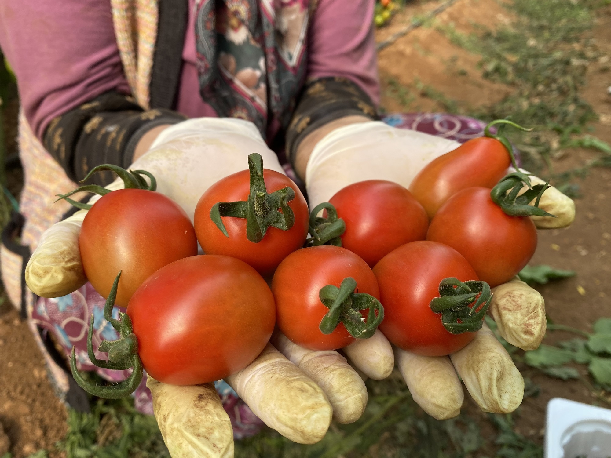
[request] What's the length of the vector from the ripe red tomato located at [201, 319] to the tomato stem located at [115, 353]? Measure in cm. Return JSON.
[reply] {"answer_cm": 3.7}
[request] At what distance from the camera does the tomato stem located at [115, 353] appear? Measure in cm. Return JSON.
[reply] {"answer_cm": 23.7}
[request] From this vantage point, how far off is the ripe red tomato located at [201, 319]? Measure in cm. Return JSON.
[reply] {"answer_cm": 24.3}
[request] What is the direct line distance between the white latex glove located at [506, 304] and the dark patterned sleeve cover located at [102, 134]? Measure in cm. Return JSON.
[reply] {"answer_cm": 32.8}
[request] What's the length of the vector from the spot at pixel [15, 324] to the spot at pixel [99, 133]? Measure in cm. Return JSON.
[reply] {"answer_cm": 28.1}
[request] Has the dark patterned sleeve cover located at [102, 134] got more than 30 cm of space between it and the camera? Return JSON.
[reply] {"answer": true}
